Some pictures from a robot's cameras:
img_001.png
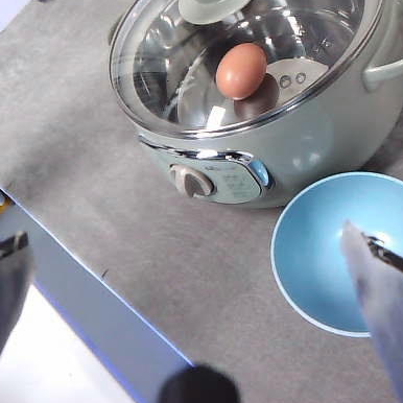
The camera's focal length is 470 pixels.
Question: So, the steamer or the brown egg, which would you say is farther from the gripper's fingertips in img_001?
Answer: The brown egg.

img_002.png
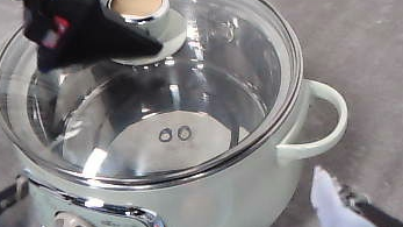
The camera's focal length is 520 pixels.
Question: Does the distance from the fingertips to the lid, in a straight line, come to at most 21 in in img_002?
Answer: Yes.

